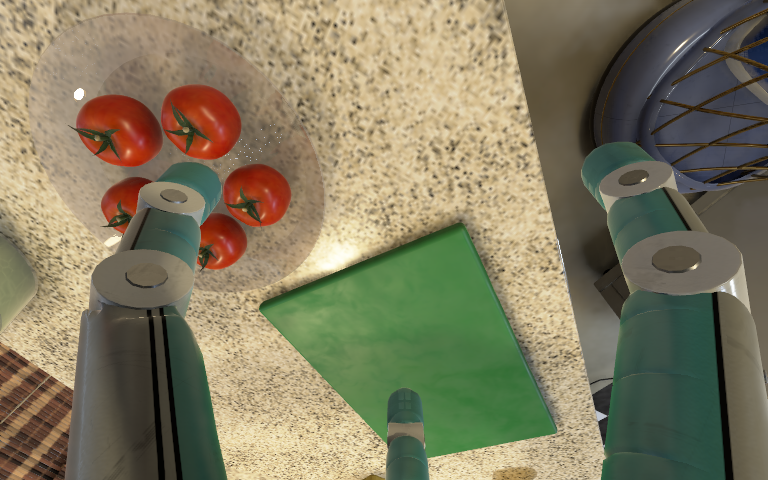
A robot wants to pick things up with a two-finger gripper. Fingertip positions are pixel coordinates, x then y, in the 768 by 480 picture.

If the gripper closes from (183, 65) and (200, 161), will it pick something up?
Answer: Yes

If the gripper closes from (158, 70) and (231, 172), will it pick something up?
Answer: Yes

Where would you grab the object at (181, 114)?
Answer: [[177, 69], [236, 163]]

